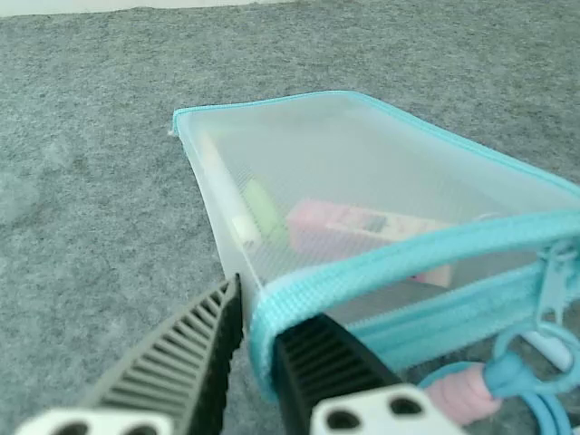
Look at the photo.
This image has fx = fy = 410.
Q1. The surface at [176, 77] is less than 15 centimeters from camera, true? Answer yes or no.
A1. No.

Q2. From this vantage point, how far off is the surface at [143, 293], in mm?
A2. 207 millimeters.

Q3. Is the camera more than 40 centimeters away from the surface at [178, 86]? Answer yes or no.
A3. No.

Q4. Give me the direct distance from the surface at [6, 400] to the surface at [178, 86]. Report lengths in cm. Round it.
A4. 22 centimeters.

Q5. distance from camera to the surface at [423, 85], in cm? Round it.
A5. 30 centimeters.

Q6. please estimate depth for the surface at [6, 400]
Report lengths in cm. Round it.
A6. 18 centimeters.

